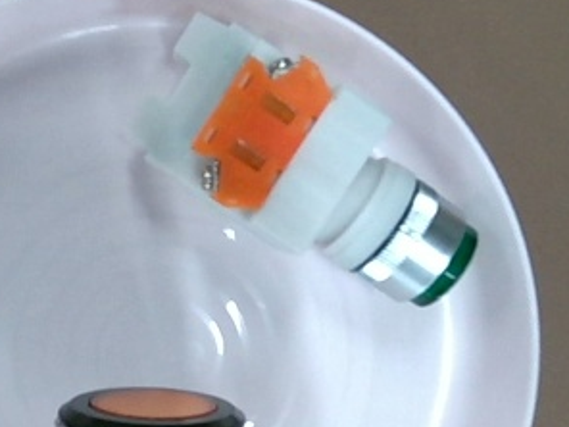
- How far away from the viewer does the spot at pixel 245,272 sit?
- about 19 centimetres
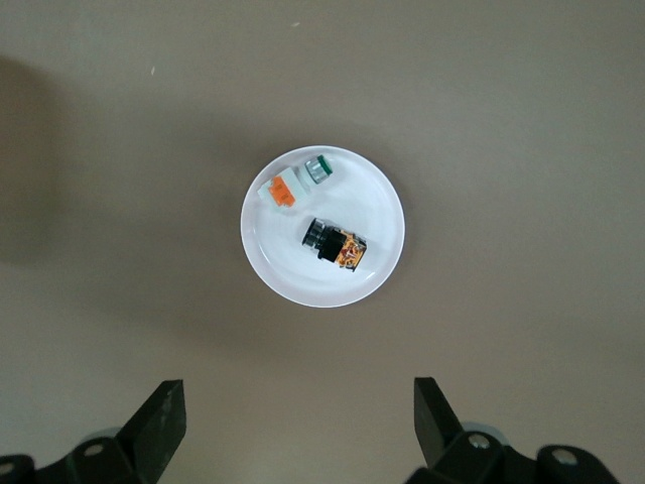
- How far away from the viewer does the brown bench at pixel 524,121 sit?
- about 40 centimetres
